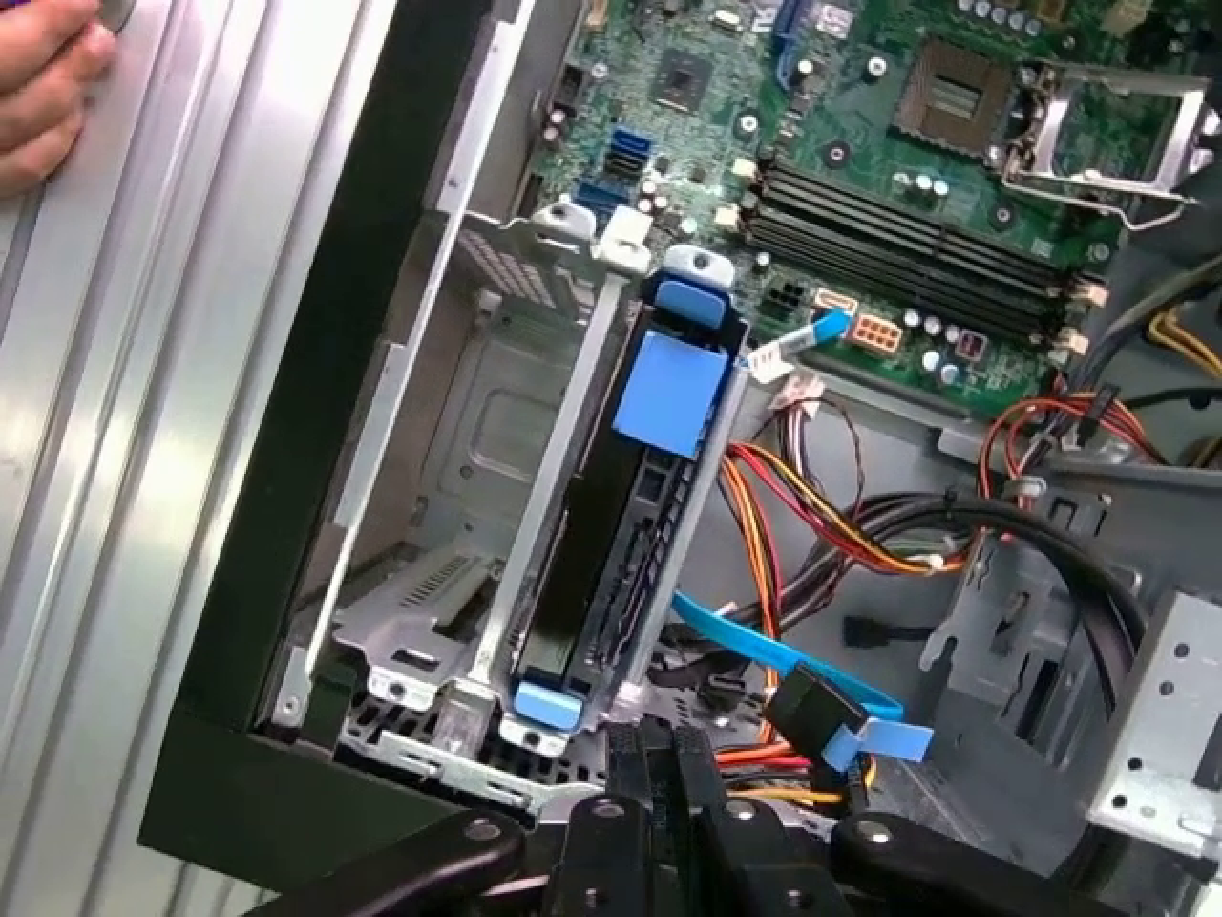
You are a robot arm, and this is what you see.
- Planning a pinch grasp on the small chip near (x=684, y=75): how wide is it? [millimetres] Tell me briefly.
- The true width of the small chip near (x=684, y=75) is 21 millimeters.
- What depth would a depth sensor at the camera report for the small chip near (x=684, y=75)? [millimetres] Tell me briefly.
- The estimated depth of the small chip near (x=684, y=75) from the camera is 310 millimeters.
